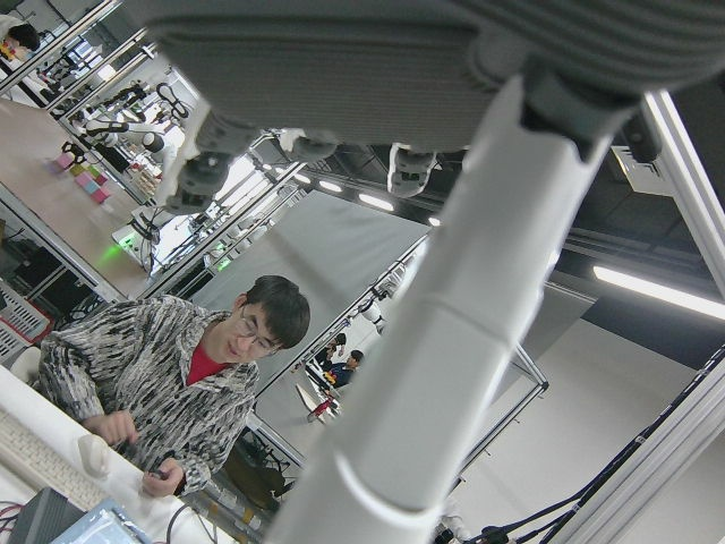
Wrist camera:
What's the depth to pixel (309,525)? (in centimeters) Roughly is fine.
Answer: The camera is 7cm from pixel (309,525).
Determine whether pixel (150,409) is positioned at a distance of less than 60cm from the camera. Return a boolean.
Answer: False
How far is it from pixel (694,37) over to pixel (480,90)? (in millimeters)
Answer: About 33mm apart.
